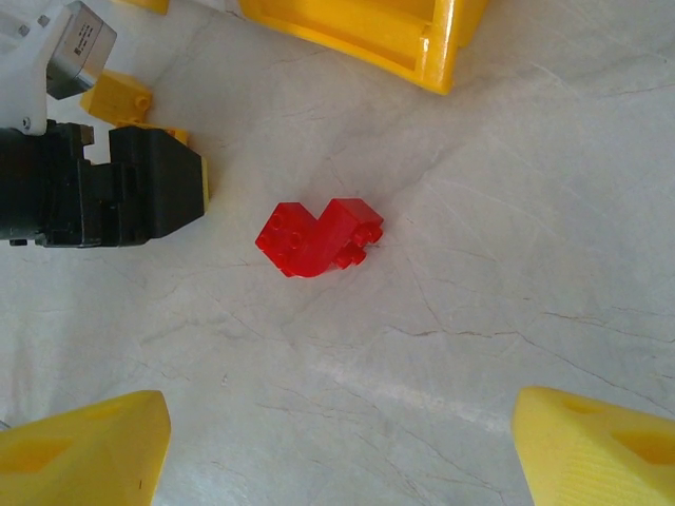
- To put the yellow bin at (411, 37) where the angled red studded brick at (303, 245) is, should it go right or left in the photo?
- Left.
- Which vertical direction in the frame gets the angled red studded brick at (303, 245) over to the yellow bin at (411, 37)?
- Up.
